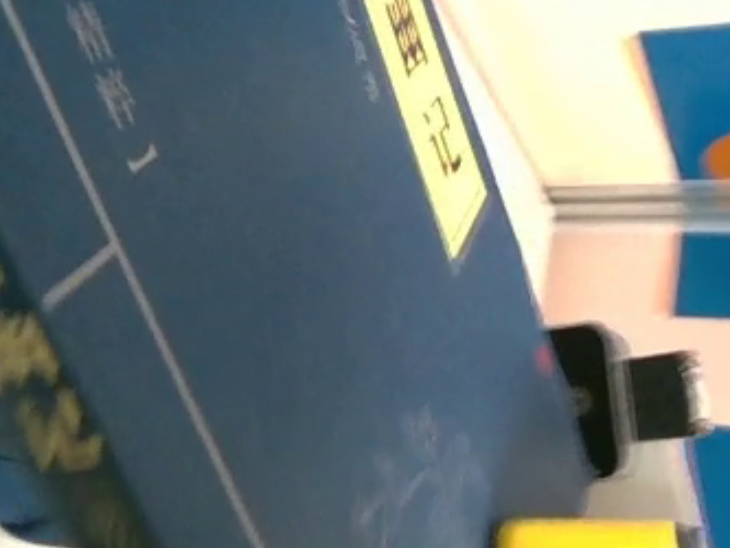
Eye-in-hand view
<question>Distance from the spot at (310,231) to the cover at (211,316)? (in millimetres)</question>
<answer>It's about 23 millimetres.</answer>
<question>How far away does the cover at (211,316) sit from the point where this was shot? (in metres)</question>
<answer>Estimated at 0.080 metres.</answer>
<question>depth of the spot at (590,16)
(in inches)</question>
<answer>Looks like 27.0 inches.</answer>
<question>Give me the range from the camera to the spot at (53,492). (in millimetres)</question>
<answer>65 millimetres, roughly.</answer>
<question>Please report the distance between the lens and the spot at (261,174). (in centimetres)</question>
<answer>I'd say 9.3 centimetres.</answer>
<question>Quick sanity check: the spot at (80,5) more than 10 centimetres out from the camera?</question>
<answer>no</answer>
